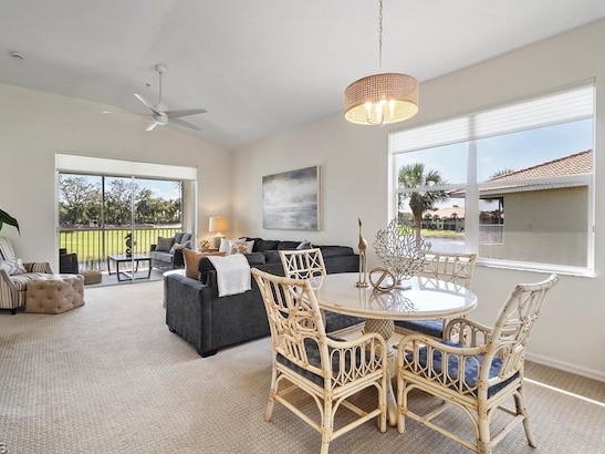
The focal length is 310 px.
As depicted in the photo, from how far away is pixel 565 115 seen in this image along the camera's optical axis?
112 inches

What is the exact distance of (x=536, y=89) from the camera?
2.92 meters

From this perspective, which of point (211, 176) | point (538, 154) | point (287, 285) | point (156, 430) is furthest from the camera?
point (211, 176)

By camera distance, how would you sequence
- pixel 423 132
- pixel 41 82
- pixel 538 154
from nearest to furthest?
pixel 538 154
pixel 423 132
pixel 41 82

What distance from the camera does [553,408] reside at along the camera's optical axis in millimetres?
2224

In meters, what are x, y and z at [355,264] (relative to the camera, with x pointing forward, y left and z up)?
(4.32, -0.71, -0.50)

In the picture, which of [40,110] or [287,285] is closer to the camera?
[287,285]

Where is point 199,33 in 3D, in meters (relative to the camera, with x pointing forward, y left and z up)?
(3.32, 1.12, 2.10)

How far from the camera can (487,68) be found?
3210mm

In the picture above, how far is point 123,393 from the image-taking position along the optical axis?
7.19ft

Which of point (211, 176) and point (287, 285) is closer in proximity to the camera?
point (287, 285)

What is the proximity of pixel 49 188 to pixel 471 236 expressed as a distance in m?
6.35

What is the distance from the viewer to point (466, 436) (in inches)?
73.5

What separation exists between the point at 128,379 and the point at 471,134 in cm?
395

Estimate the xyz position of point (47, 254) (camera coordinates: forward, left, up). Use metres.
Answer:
(5.05, 4.33, -0.46)

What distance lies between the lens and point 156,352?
289cm

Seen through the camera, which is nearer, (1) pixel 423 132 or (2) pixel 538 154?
(2) pixel 538 154

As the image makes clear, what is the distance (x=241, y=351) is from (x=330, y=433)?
1.59 m

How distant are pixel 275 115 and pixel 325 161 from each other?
1.14 meters

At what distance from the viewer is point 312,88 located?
4.11 m

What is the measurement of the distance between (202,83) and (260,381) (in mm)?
3988

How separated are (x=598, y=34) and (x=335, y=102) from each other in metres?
2.60

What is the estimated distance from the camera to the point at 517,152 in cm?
316
